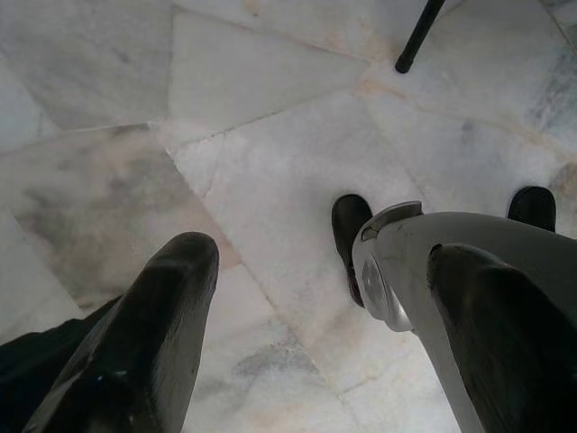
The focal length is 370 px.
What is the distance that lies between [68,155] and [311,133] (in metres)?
0.434

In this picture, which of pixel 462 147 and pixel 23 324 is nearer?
pixel 462 147

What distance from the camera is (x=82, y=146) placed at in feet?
2.121

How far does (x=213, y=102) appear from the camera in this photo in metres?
0.625

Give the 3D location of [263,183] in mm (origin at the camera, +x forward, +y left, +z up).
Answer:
(635, 53, 60)

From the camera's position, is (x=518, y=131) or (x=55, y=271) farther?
(x=55, y=271)

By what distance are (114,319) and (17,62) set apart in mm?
790

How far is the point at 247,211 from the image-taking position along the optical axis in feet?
2.103

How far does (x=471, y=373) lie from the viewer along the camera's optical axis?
81 mm

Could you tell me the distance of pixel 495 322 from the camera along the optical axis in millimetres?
71

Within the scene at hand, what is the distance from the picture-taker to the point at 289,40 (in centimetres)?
60.7

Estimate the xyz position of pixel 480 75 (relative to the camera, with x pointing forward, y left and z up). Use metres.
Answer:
(0.602, -0.304, 0.236)

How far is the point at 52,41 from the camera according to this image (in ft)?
2.065

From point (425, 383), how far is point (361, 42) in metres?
0.598

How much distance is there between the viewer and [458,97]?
60.7 centimetres

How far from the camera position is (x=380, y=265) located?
26.9 cm

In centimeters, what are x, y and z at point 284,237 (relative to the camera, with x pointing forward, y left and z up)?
(64.1, 1.7, -3.3)

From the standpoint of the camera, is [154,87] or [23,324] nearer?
[154,87]

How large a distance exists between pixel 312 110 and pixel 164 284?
23.04 inches

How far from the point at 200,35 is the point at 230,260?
385 mm

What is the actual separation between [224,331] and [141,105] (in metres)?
0.424
